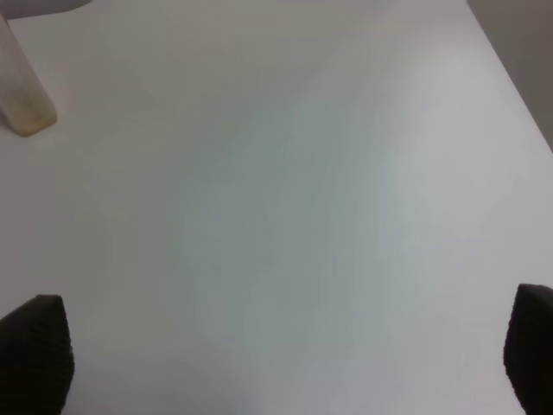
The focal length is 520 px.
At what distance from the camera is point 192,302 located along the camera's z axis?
40.1 centimetres

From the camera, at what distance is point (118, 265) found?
1.368 feet

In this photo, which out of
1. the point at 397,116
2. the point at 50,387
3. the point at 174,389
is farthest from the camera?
the point at 397,116

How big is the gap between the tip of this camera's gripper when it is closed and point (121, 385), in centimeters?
27.9

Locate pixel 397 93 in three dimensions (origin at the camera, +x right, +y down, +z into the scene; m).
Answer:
(0.126, -0.122, 0.562)

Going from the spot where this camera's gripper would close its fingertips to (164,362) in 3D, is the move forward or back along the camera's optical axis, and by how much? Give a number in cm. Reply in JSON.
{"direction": "forward", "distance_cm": 25.1}

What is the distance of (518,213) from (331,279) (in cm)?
18.3

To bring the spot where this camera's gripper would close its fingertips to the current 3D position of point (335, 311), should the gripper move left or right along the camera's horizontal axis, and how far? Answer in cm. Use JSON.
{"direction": "right", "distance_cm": 4.1}

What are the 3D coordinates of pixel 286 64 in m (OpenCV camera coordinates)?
(0.009, -0.160, 0.586)

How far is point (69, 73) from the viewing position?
560mm

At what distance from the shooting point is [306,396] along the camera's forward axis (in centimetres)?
36.3

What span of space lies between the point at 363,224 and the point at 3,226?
0.298 metres

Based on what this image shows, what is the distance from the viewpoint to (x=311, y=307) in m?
0.404

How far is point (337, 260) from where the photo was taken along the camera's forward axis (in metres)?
0.431

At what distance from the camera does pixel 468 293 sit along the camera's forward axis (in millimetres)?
417

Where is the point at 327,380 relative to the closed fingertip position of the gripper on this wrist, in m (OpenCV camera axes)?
(0.032, 0.091, 0.250)

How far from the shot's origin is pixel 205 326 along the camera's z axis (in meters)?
0.390

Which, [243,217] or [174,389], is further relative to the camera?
[243,217]

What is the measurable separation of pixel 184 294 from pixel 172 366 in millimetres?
56

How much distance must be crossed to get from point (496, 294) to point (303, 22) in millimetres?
389

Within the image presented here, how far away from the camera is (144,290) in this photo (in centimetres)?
40.5

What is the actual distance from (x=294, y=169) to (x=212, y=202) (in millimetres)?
84

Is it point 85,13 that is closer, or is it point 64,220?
point 64,220

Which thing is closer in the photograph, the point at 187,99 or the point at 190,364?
the point at 190,364

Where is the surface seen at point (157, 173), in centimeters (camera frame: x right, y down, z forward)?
(-11.0, -3.2, 47.9)

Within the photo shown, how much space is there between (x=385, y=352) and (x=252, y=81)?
1.044ft

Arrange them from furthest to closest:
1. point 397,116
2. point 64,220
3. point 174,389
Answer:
point 397,116, point 64,220, point 174,389
